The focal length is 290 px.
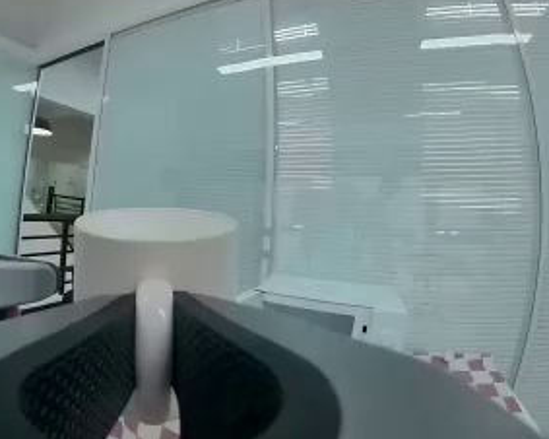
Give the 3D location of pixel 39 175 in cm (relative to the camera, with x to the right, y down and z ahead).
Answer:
(-216.4, -33.4, 213.2)

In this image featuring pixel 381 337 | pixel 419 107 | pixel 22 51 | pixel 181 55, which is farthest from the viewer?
pixel 22 51

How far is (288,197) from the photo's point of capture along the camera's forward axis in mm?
1401

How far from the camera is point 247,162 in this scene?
1453 mm

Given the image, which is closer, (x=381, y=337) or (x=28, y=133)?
(x=381, y=337)

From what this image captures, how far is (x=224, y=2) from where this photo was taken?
1451mm

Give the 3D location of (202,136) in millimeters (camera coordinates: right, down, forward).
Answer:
(-374, -443, 1515)

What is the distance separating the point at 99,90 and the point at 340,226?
5.957 ft

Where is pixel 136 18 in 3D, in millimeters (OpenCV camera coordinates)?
(-902, -1437, 1609)

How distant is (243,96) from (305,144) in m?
0.419

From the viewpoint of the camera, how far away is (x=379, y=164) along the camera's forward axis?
4.305ft

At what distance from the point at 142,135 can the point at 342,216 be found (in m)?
1.232

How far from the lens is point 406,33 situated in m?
1.249

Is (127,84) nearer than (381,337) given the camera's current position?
No

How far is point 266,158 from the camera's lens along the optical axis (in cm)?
142.1

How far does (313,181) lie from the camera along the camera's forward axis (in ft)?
4.521

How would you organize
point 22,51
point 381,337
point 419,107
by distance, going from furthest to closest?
1. point 22,51
2. point 419,107
3. point 381,337

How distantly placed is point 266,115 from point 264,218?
504 millimetres

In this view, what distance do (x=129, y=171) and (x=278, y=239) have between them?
101.6 cm

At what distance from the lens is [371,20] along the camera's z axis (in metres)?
1.282

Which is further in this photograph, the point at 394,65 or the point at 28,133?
the point at 28,133

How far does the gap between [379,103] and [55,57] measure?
2.636 m

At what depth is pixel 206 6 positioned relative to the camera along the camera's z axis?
148.3 cm
